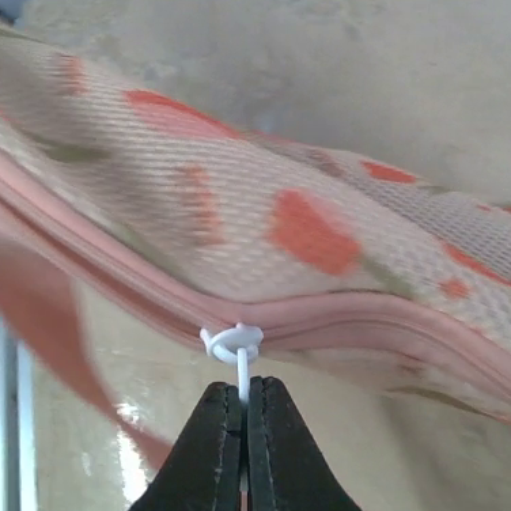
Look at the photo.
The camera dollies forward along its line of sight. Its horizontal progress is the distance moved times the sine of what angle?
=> 34 deg
